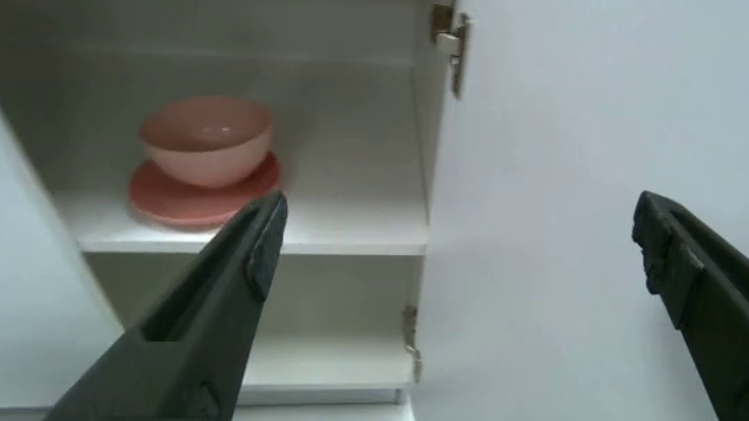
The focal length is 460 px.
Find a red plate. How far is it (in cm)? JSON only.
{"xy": [184, 207], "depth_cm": 49.7}
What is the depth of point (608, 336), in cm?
20.8
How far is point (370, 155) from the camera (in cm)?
60.8
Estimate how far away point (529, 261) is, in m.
0.28
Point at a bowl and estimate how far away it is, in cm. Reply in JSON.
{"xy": [205, 134], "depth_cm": 56.0}
